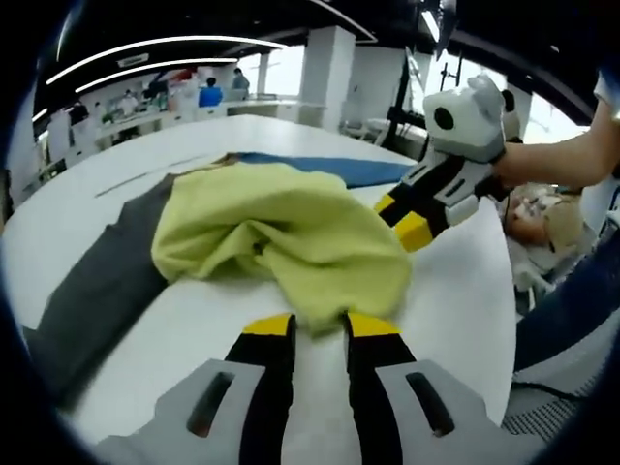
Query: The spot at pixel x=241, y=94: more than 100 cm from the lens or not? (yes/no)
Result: yes
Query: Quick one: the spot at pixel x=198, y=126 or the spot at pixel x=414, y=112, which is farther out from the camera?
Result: the spot at pixel x=198, y=126
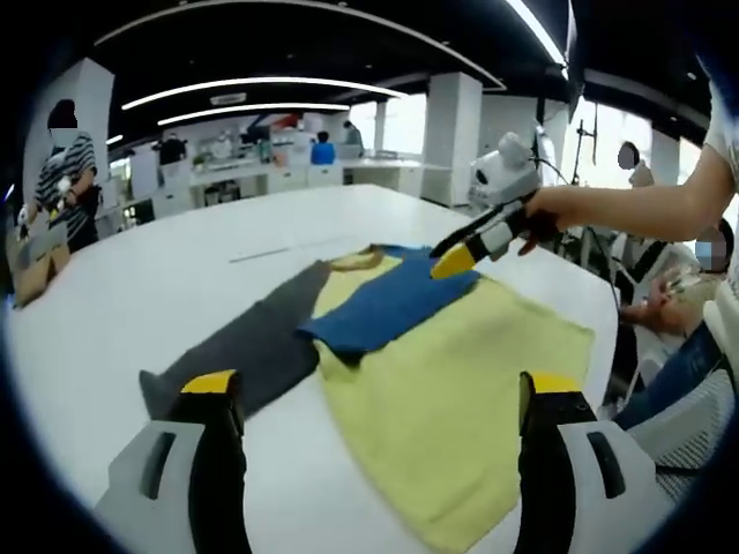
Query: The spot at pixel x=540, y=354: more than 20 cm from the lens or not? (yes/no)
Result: yes
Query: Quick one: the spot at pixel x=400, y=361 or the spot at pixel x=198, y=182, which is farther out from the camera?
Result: the spot at pixel x=198, y=182
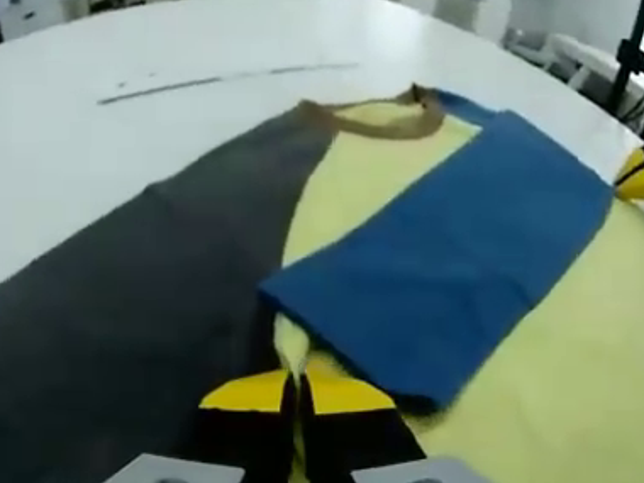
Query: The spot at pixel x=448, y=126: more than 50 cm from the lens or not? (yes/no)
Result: no
